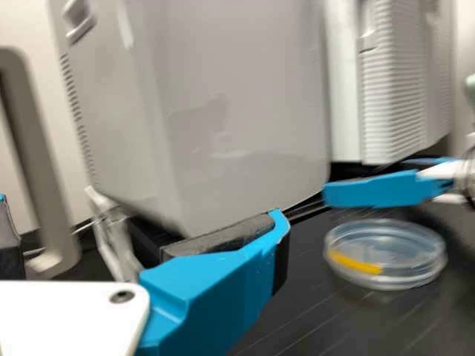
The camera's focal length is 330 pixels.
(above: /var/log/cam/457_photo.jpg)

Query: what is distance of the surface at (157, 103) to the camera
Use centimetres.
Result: The photo places the surface at (157, 103) at a depth of 31.7 cm.
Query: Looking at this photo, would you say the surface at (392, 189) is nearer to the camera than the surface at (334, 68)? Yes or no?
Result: Yes.
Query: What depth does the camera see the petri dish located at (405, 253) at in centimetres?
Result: Relative to the camera, the petri dish located at (405, 253) sits at a depth of 31.2 cm.
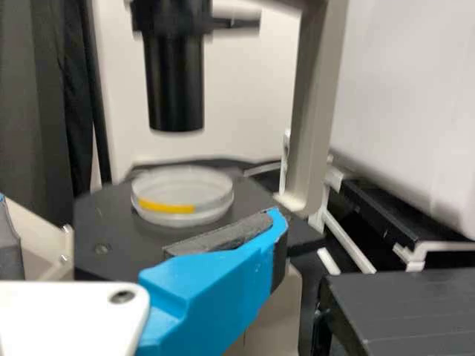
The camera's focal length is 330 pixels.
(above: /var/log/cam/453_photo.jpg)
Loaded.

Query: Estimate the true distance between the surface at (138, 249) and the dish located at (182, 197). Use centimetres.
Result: distance from the surface at (138, 249) to the dish located at (182, 197) is roughly 5.6 cm
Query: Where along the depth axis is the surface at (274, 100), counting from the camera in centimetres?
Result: Seen from the camera, the surface at (274, 100) lies at a depth of 102.4 cm.
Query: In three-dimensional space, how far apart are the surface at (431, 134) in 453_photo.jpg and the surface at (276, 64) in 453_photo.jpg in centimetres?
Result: The surface at (431, 134) in 453_photo.jpg and the surface at (276, 64) in 453_photo.jpg sit about 74.3 cm from each other.
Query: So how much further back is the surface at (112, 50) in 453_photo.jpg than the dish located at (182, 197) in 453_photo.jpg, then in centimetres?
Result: From the camera, the surface at (112, 50) in 453_photo.jpg is more distant than the dish located at (182, 197) in 453_photo.jpg by 60.5 cm.
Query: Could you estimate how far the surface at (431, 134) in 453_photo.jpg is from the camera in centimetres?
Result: The z-distance from the camera to the surface at (431, 134) in 453_photo.jpg is 29.8 cm.
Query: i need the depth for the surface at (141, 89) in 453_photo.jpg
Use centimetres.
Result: The distance between the lens and the surface at (141, 89) in 453_photo.jpg is 93.6 cm.
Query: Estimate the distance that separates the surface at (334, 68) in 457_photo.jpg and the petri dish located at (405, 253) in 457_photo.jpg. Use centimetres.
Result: The petri dish located at (405, 253) in 457_photo.jpg lies at a distance from the surface at (334, 68) in 457_photo.jpg of about 28.9 cm.
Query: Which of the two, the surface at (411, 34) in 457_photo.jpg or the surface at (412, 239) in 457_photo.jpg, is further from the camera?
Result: Of the surface at (411, 34) in 457_photo.jpg and the surface at (412, 239) in 457_photo.jpg, the more distant from the viewpoint is the surface at (411, 34) in 457_photo.jpg.
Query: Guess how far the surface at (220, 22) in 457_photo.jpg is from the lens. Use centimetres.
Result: The distance between the lens and the surface at (220, 22) in 457_photo.jpg is 34.8 cm.
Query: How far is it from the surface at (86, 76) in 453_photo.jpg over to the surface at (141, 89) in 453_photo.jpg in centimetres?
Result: The segment joining the surface at (86, 76) in 453_photo.jpg and the surface at (141, 89) in 453_photo.jpg has a length of 14.1 cm.
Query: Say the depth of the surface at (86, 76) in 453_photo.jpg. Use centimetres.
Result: From the lens, the surface at (86, 76) in 453_photo.jpg is about 89.1 cm away.
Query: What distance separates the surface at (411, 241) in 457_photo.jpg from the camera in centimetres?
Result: The surface at (411, 241) in 457_photo.jpg sits 33.0 cm from the camera.
